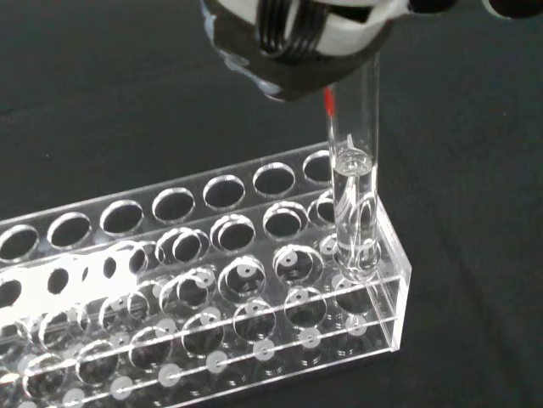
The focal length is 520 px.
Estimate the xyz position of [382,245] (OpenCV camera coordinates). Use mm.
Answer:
(44, 16, 211)

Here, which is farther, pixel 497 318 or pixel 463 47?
pixel 463 47

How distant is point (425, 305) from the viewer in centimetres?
26.8

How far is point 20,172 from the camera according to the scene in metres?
0.367

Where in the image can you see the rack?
(203, 290)

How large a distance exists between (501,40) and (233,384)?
0.317 metres

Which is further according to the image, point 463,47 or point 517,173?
point 463,47

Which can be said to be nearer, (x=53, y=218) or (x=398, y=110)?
(x=53, y=218)

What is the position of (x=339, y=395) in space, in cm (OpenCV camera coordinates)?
(3.1, 9.0, 24.5)

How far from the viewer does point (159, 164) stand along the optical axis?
35.6cm

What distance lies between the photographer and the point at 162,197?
0.810ft

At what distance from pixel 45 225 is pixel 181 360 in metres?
0.089

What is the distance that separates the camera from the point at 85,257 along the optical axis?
236 mm

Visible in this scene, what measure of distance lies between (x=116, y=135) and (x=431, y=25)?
26.0cm

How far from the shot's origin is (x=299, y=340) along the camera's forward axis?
231 mm

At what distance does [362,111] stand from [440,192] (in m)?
0.160

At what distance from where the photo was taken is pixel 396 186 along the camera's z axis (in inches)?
12.53

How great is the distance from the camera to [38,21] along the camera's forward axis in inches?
19.47
